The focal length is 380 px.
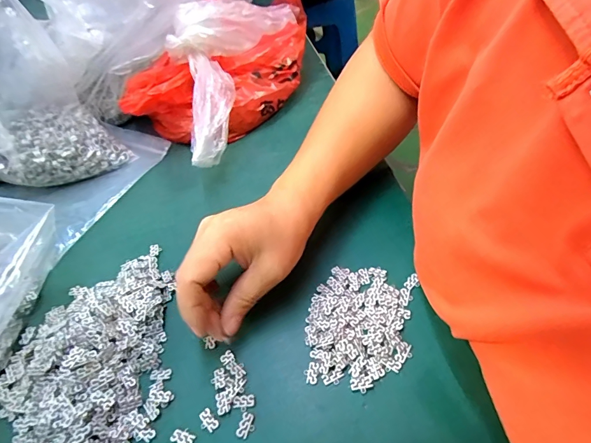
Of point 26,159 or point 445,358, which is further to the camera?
point 26,159

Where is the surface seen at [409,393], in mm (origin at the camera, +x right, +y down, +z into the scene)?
(79, 118, 257)

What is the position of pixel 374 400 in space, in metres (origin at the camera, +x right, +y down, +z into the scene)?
(0.055, 0.123, 0.257)

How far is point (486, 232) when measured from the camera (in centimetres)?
19.5

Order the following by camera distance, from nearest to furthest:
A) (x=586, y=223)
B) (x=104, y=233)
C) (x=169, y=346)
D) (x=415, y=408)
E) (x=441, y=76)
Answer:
(x=586, y=223), (x=441, y=76), (x=415, y=408), (x=169, y=346), (x=104, y=233)

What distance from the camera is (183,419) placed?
0.264 metres

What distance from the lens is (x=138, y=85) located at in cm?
43.6

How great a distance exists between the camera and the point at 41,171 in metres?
0.400

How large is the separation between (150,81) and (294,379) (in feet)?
1.140

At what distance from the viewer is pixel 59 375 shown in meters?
0.269

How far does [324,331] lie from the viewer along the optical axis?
0.285 m

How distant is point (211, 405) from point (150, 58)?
386mm

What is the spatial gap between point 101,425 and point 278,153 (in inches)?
11.45

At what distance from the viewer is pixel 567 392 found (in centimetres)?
14.8

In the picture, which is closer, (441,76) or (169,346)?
(441,76)

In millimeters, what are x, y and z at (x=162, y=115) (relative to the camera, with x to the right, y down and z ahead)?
(-157, -126, 457)

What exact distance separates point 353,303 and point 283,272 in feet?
0.213

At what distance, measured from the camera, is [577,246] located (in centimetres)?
15.0

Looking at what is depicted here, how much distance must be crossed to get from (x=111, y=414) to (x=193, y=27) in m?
0.352

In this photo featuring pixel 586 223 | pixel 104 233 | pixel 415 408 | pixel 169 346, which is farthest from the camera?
pixel 104 233

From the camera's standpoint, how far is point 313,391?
10.42 inches

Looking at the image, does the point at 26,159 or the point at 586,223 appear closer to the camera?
the point at 586,223

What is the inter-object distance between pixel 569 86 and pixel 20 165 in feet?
1.501
